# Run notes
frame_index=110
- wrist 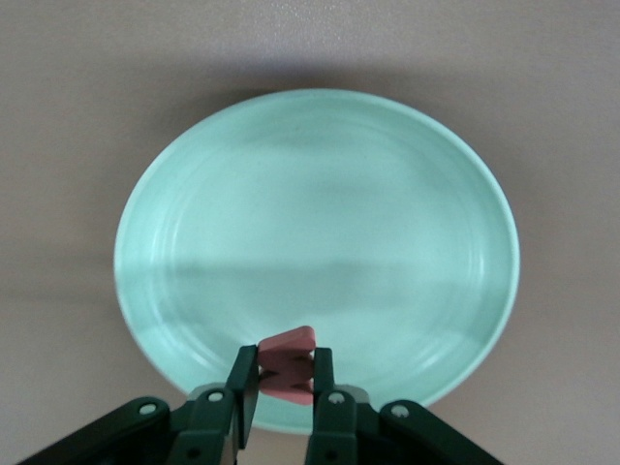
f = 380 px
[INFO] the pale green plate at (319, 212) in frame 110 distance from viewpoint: 19.1 centimetres
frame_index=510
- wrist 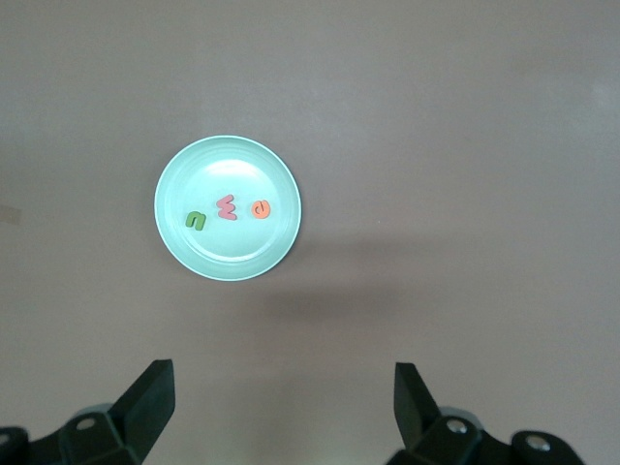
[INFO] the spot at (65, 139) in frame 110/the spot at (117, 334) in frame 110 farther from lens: the spot at (117, 334) in frame 110
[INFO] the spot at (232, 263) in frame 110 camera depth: 20.3 centimetres
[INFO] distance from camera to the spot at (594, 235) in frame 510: 54.9 centimetres
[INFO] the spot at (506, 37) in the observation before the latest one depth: 16.1 centimetres
